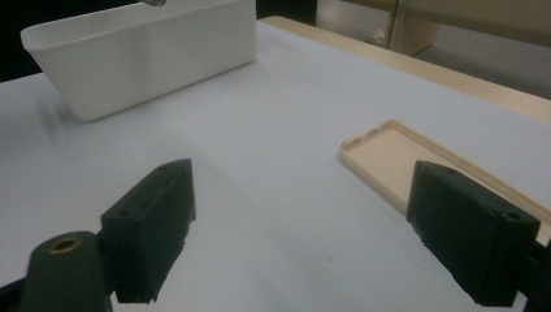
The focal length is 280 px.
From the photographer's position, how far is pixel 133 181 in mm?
267

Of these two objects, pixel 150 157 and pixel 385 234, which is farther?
pixel 150 157

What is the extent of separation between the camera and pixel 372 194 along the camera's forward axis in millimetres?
238

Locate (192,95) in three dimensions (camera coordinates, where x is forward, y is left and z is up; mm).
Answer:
(374, 108, 80)

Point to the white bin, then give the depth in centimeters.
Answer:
[150, 55], 33.8 centimeters

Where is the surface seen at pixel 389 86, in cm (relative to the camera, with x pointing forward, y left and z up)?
(36.6, -14.9, 9.0)

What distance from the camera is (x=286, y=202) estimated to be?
0.24m

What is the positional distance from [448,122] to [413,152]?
0.233ft

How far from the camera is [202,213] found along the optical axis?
9.24 inches

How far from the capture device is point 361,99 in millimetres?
348

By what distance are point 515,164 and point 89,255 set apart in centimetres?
32.2

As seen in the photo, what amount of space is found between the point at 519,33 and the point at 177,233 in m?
1.73

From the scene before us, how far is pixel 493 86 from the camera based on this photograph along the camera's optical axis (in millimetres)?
392

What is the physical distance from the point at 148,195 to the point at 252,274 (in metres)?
0.14

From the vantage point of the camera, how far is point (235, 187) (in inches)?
9.96

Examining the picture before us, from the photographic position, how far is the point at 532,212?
0.21 meters

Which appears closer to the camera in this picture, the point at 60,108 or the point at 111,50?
the point at 111,50

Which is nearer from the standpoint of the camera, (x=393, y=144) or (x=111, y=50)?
(x=393, y=144)

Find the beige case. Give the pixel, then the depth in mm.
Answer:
(390, 159), 266 mm
